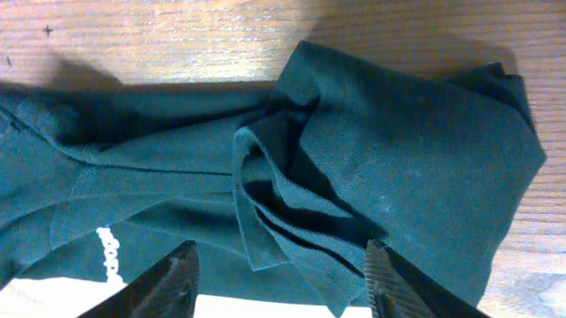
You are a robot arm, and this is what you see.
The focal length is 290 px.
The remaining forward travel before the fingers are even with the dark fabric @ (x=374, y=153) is 5.8 centimeters.
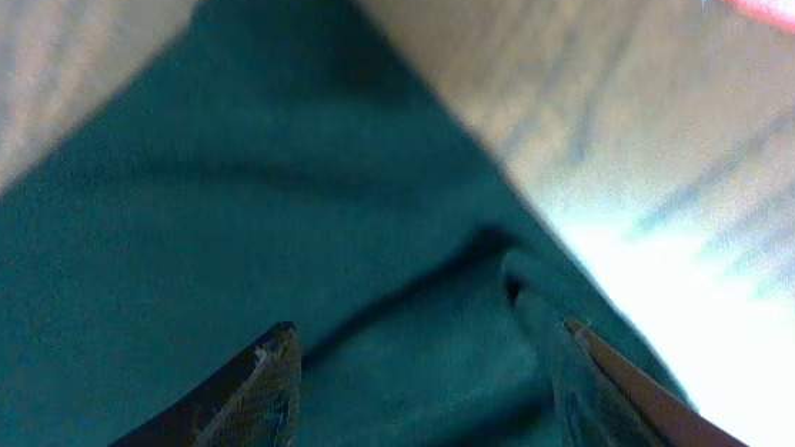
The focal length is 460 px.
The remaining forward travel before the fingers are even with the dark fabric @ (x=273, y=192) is 10.6 centimeters.
